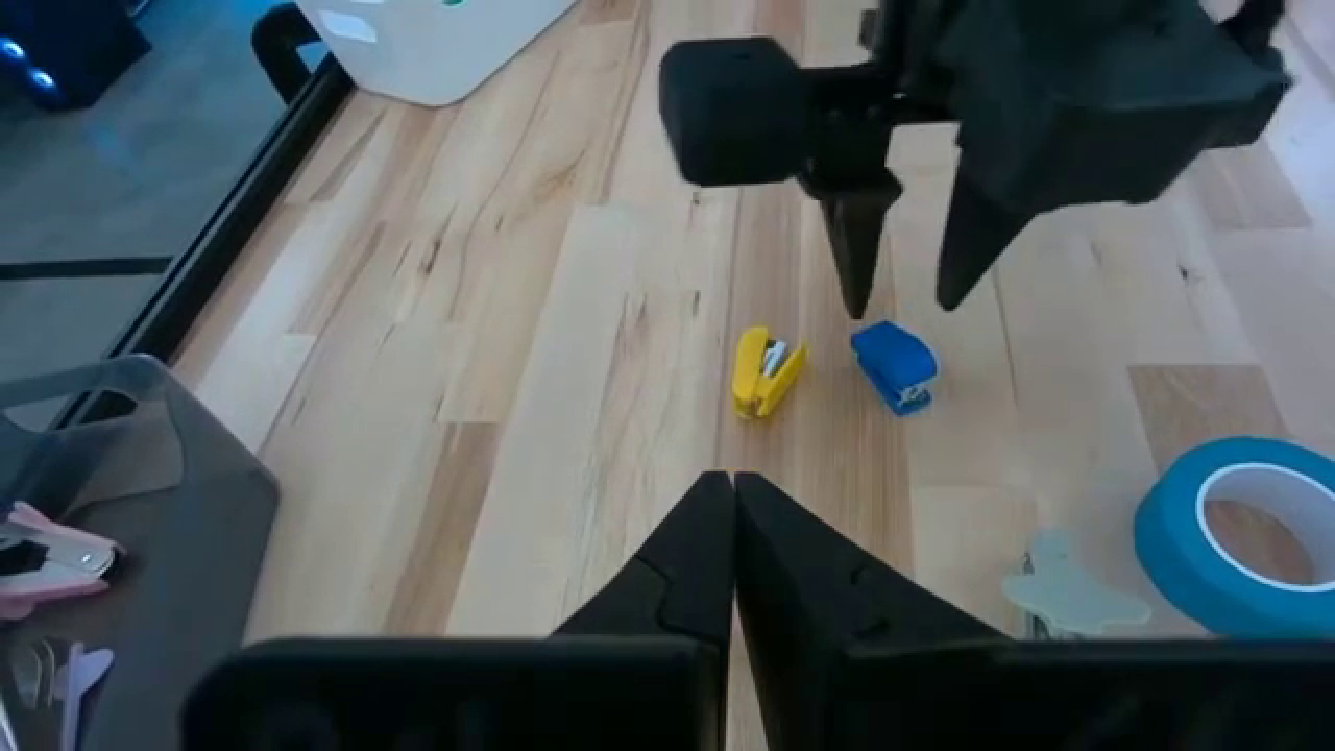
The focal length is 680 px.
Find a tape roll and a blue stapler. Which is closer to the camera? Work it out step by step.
Tape roll: at (1246, 530), depth ≈ 22.8 cm
Blue stapler: at (893, 366), depth ≈ 27.3 cm
Compare the depths: 22.8 < 27.3
Closer to the camera: tape roll
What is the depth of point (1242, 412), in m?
0.25
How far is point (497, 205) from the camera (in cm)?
41.4
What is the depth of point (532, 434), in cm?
30.9
